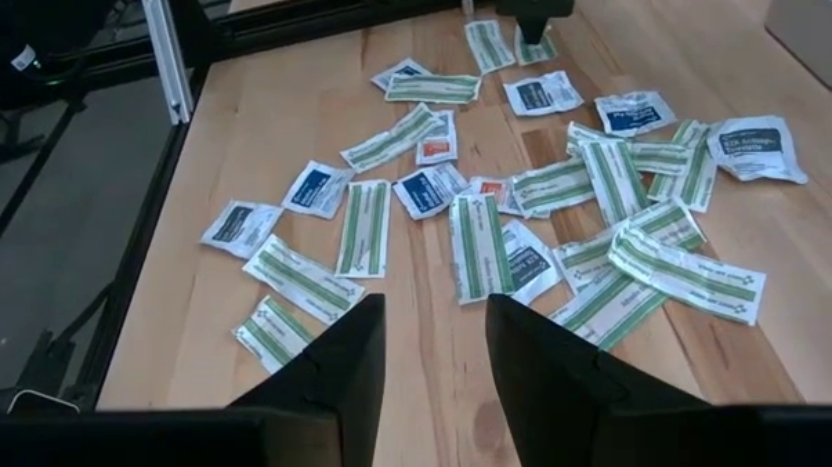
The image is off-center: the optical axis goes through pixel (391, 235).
Operator: Determine the 3D coordinates of the green-and-white bandage packet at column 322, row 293 in the camera frame, defined as x right, y down, z forward, and express them in cm.
Robot: (-5.2, 4.2, 30.6)
Operator: Estimate the camera-relative 3D coordinates of the green-and-white strip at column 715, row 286. Units: cm. Axes: x right, y down, z forward.
Robot: (18.2, 3.1, 25.6)
